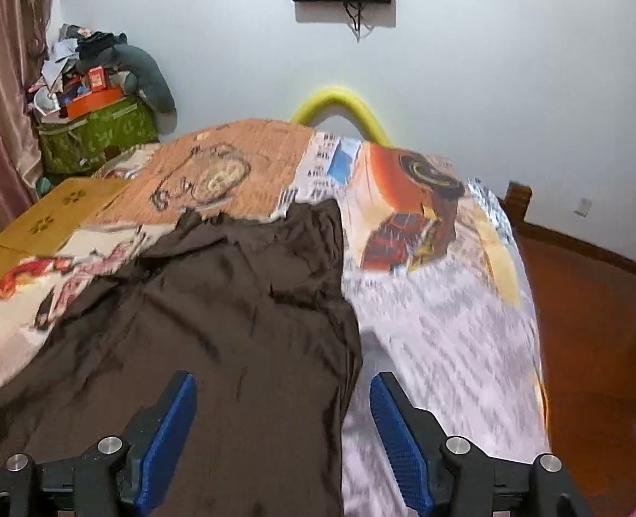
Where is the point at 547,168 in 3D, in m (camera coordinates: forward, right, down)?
(1.249, 1.060, -0.442)

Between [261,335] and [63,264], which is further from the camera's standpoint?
[63,264]

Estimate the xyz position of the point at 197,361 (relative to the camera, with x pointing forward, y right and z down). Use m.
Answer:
(0.271, -0.104, 0.089)

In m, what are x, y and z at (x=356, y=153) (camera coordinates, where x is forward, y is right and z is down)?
(0.714, 0.087, -0.230)

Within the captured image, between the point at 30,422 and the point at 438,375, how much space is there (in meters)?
0.353

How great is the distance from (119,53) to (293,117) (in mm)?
927

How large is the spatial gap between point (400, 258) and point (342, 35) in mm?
1231

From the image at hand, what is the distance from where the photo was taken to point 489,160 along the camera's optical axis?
134.1cm

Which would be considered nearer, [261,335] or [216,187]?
[261,335]

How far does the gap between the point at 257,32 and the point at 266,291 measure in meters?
1.413

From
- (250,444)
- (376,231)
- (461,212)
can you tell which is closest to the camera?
(250,444)

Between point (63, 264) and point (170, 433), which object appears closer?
point (170, 433)

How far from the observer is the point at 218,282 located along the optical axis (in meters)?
0.334

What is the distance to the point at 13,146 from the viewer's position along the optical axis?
1188 millimetres

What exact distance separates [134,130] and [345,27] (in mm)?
1135

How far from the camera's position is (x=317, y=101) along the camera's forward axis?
138.0cm

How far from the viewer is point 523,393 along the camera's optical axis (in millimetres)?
241

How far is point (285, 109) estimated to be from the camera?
1.466m

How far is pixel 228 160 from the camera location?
2.306ft

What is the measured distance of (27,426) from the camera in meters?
0.174

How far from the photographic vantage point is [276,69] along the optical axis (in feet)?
4.430

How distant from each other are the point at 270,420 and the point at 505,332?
233mm

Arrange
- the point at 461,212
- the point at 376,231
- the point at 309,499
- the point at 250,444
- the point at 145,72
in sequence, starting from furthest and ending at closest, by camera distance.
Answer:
the point at 145,72 → the point at 461,212 → the point at 376,231 → the point at 250,444 → the point at 309,499
